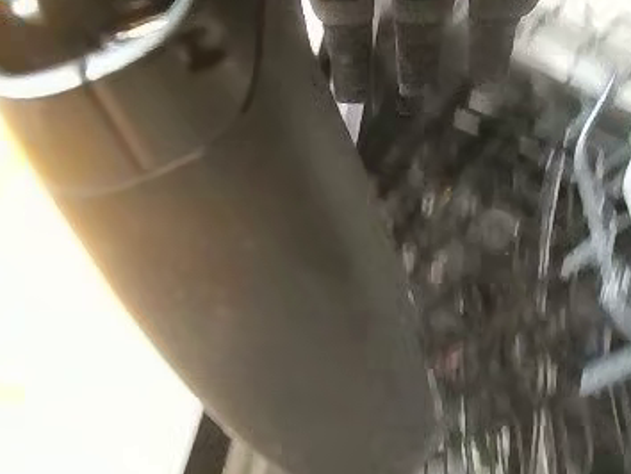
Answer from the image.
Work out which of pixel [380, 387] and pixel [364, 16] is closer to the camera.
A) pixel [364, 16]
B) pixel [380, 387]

B

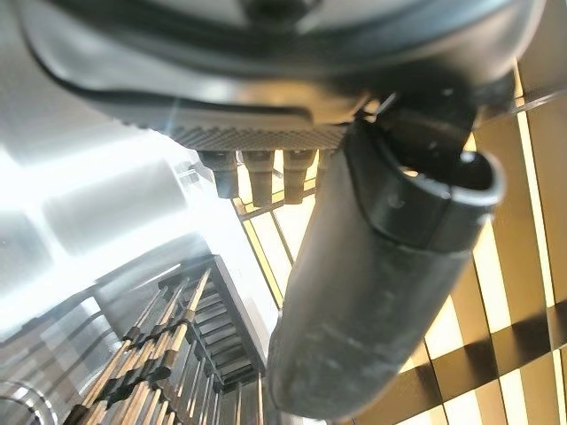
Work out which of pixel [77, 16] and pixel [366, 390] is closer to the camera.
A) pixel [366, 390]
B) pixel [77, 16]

B

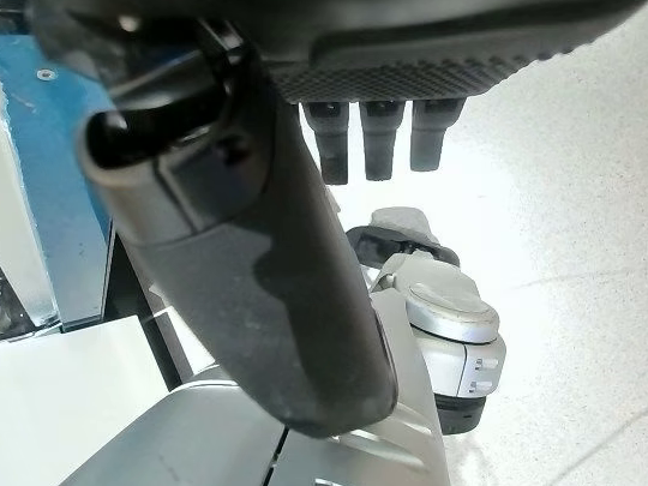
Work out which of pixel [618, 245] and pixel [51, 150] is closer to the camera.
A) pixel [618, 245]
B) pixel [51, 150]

B

